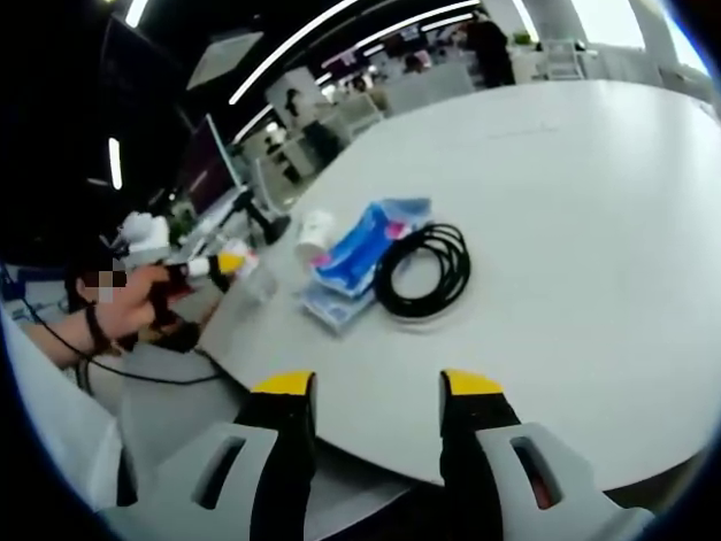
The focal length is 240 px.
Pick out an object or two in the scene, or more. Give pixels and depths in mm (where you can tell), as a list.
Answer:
- cable (426, 268)
- jar (258, 283): 383 mm

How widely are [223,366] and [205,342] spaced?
144mm

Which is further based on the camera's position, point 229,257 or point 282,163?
point 282,163

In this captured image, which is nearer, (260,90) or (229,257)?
(229,257)

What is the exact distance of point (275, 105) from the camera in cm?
333.2

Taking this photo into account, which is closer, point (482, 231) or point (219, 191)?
point (482, 231)

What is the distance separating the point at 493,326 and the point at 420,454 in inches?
4.82

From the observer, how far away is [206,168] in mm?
559

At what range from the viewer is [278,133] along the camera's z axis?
3.684 meters

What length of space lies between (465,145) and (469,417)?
0.522m

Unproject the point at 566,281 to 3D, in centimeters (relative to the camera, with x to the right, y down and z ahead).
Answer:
(18.7, 1.2, 16.3)

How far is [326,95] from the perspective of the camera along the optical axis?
3033mm

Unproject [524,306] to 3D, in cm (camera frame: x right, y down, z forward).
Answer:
(14.4, 3.2, 17.8)

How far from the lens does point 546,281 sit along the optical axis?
177mm

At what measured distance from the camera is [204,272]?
0.291m

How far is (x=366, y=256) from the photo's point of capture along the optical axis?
0.308 metres

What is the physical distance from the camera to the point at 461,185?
1.133 feet

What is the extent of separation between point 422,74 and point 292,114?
9.622 feet
